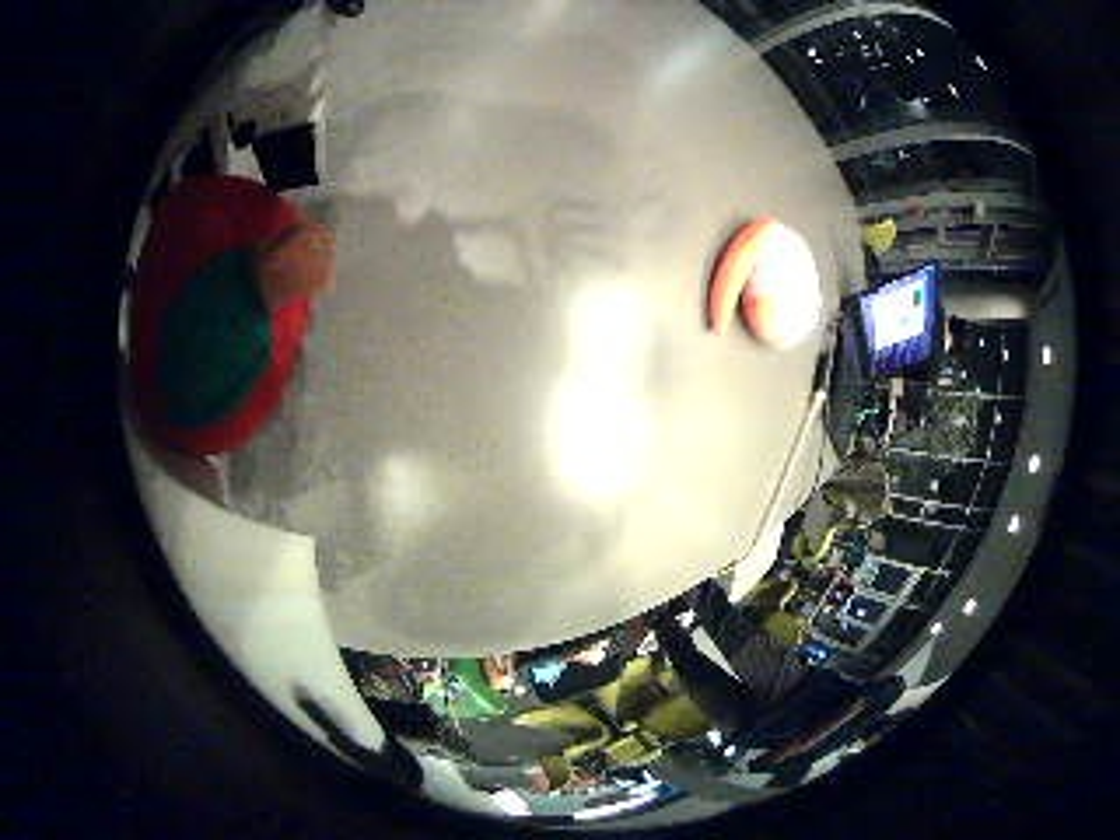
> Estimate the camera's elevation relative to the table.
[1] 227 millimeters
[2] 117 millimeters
2
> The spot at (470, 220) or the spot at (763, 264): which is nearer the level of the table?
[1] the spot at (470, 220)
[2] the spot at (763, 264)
1
